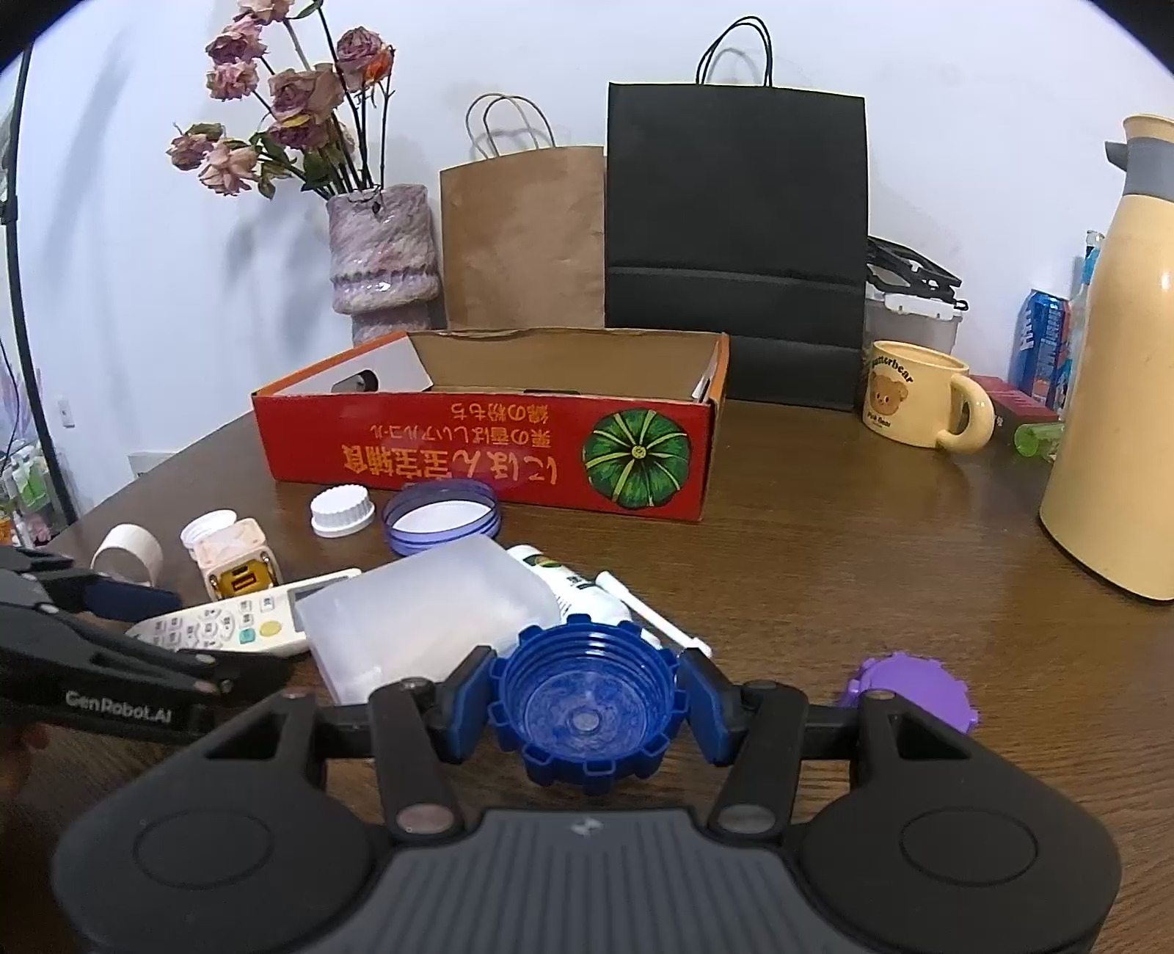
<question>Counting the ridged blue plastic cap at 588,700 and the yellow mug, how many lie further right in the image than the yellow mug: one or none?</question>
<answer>none</answer>
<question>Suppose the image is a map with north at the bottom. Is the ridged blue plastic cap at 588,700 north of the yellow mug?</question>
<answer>yes</answer>
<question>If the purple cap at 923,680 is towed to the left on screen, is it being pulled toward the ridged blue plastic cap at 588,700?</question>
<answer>yes</answer>
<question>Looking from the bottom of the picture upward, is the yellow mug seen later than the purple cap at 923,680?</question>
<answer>yes</answer>
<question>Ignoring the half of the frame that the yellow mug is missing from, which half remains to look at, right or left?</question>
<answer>right</answer>
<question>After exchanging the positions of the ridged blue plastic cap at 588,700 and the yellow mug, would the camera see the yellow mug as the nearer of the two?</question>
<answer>yes</answer>
